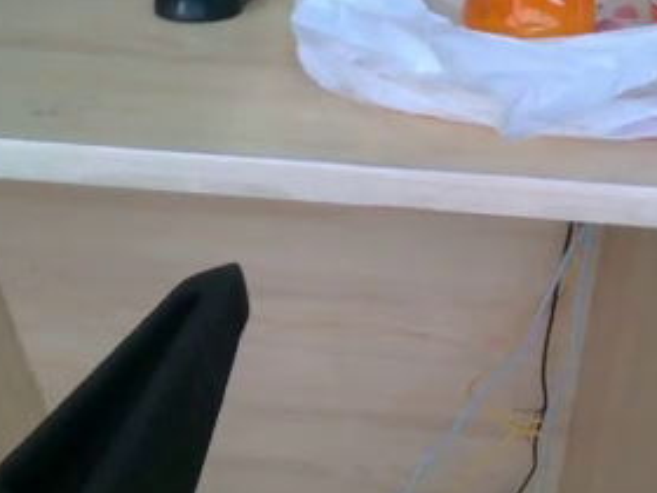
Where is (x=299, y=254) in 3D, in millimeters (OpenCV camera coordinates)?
(-29, 12, 905)

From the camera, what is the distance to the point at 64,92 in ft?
1.283

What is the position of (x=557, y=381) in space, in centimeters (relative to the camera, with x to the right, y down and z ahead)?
(27.2, 16.1, 88.4)

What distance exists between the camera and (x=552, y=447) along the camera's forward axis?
3.111ft

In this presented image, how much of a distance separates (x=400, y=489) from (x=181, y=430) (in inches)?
41.07

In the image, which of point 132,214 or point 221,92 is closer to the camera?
point 221,92

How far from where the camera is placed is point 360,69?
355 mm

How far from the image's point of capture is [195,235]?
92.5cm

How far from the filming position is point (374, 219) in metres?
0.858

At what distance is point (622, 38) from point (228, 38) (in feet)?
0.758

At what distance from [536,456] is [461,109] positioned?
29.88 inches

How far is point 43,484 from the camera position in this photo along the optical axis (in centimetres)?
9.1

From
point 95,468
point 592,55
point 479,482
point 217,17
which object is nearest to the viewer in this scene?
point 95,468

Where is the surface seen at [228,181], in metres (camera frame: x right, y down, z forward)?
(-0.039, -0.025, 0.335)

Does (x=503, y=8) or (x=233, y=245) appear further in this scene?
(x=233, y=245)

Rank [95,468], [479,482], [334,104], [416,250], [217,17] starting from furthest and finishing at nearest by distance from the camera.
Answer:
[479,482] > [416,250] > [217,17] > [334,104] > [95,468]

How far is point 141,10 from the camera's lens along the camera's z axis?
1.652ft

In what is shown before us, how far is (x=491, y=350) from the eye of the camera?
911 millimetres

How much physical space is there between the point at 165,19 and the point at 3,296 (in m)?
0.659

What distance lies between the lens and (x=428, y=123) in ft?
1.145

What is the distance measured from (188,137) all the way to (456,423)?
0.728 m

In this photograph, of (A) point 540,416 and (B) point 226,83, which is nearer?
(B) point 226,83

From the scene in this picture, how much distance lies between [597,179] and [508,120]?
59mm
